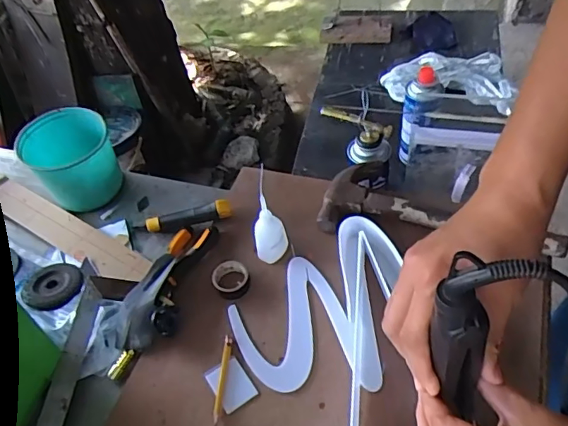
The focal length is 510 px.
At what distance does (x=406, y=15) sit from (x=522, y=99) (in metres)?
1.031

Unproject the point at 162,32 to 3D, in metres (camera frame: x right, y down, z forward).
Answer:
(-0.378, -0.561, 1.595)

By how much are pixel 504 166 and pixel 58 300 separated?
0.550 meters

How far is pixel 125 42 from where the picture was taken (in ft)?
4.825

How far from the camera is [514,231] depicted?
1.126 feet

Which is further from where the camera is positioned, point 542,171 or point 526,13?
point 526,13

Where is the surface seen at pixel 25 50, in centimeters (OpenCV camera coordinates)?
(-74.8, -47.1, 148.4)

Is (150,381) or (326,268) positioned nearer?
(150,381)

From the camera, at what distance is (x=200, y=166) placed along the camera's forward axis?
172.6 cm

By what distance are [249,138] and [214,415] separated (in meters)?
1.242

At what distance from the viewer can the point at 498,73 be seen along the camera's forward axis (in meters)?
1.073

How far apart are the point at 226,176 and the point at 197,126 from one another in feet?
0.704

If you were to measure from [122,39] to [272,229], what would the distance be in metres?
1.080

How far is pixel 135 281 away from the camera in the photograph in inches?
26.05

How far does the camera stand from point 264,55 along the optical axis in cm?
214.4

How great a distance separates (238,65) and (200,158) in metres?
0.489

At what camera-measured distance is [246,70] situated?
2.002m

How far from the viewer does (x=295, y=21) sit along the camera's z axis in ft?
9.078

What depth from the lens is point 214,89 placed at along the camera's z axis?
6.374 feet

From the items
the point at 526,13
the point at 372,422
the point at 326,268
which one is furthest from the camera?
the point at 526,13

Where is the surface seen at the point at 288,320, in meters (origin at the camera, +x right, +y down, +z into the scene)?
(0.006, 0.126, 0.599)

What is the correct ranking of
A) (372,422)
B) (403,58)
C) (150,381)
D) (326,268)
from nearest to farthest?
(372,422) < (150,381) < (326,268) < (403,58)

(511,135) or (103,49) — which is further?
(103,49)
